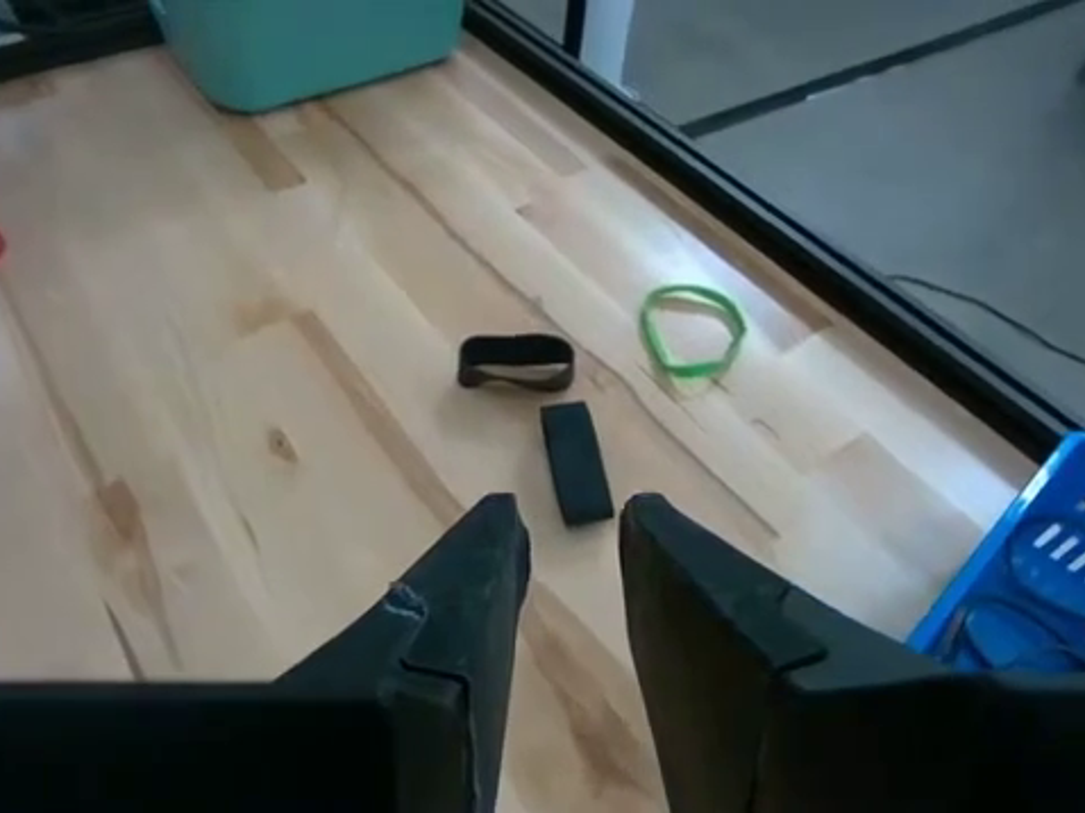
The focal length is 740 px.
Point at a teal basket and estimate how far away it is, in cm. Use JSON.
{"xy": [271, 53], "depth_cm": 44.2}
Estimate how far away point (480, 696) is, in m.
0.062
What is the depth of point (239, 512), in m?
0.296
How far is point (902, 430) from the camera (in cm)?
33.9
